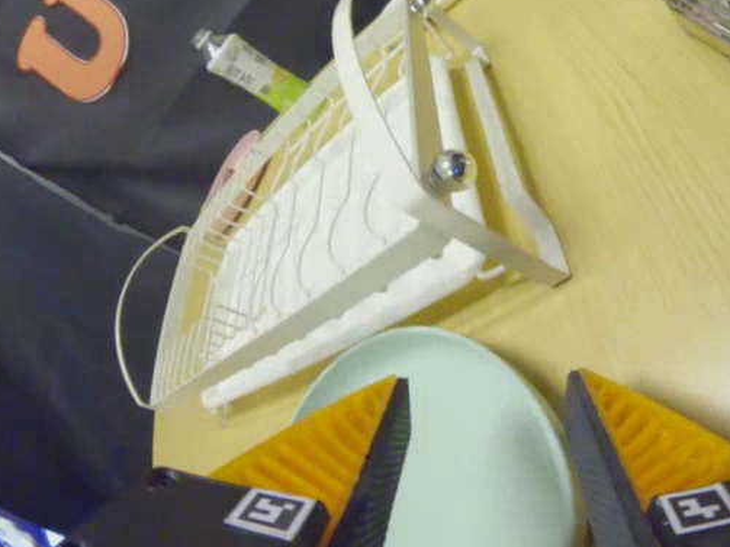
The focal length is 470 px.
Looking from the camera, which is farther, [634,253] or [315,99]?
[315,99]

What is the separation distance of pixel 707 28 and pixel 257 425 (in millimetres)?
437

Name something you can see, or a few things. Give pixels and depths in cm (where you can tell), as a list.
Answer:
- pale green plate (478, 492)
- white dish rack (333, 231): 36.0 cm
- green-and-white tube (253, 68): 54.4 cm

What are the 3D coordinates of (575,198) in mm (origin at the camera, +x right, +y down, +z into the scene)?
(92, -37, 188)

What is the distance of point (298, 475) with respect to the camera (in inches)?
3.87

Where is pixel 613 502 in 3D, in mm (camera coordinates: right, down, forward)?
(46, 59, 78)

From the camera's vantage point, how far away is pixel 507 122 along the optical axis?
254 millimetres

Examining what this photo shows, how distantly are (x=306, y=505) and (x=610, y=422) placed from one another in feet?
0.255

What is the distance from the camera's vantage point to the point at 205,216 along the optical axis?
1.734 feet

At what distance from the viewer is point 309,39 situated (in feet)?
2.312

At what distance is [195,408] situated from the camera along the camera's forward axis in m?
0.523

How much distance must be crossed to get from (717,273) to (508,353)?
0.294 feet

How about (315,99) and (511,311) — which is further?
(315,99)

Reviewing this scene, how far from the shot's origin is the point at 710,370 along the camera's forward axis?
0.368 ft

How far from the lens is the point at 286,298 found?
0.370 m

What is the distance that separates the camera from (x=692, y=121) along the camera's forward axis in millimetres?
151

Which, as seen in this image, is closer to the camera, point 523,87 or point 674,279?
point 674,279

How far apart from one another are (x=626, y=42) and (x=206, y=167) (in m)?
0.944
